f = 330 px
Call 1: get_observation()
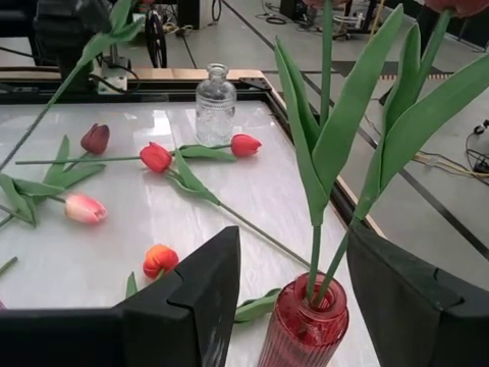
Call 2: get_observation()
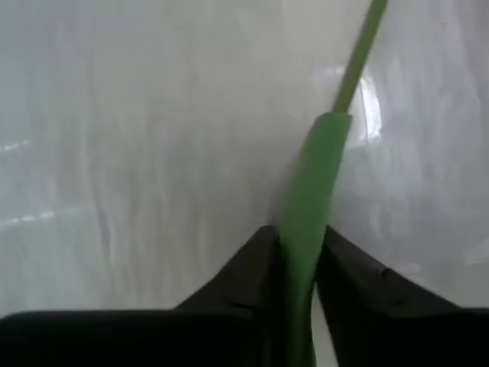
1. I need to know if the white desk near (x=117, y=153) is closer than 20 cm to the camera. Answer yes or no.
yes
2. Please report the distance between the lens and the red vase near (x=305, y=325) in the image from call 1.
Roughly 20.5 cm.
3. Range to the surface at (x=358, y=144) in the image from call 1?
About 234.0 cm.
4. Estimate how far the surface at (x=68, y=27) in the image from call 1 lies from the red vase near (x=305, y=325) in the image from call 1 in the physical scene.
57.0 cm
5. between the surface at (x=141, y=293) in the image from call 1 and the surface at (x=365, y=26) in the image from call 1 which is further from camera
The surface at (x=365, y=26) in the image from call 1 is further away.
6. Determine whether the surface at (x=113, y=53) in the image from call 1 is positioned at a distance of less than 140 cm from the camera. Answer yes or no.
yes
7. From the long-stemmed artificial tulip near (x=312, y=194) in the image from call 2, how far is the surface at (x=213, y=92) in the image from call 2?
It comes to 4.4 cm.
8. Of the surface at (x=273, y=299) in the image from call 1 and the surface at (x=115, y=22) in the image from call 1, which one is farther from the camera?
That's the surface at (x=115, y=22) in the image from call 1.
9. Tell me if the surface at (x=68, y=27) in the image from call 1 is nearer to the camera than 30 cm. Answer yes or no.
no
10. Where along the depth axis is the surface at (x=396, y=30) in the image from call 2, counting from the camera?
Somewhere near 9.5 cm.
